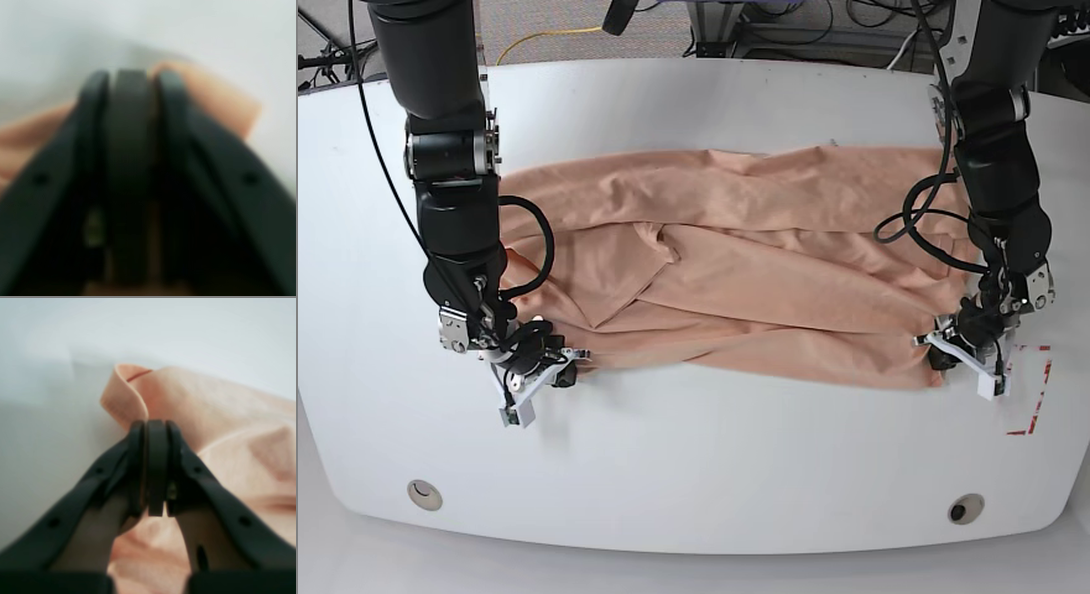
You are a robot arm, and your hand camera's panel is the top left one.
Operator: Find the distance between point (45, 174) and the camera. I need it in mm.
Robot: 85
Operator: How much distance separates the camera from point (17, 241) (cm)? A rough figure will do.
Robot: 7
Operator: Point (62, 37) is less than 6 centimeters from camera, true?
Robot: No
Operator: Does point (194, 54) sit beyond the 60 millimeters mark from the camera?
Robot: Yes
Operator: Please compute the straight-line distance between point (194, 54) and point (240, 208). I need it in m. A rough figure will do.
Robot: 0.07
